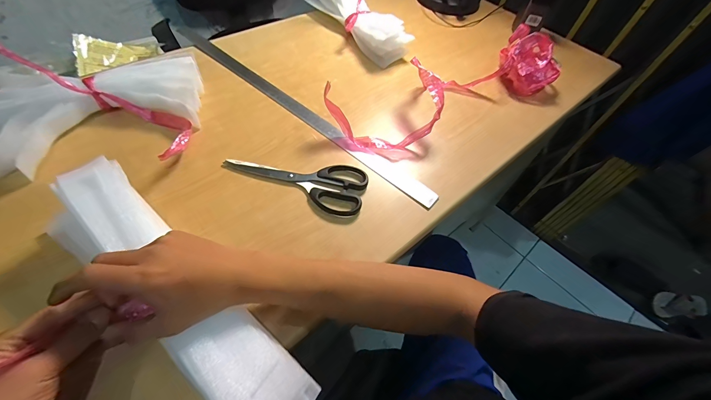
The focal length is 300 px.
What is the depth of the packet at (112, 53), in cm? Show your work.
Edges: (75, 66), (157, 42)
Physical size ≈ 19.4 cm
Size in pixels = √((157 − 75)² + (66 − 42)²) = 85 px
Depth = focal length × physical size ÷ size in pixels = 300 × 19.4 ÷ 85 = 68.5 cm
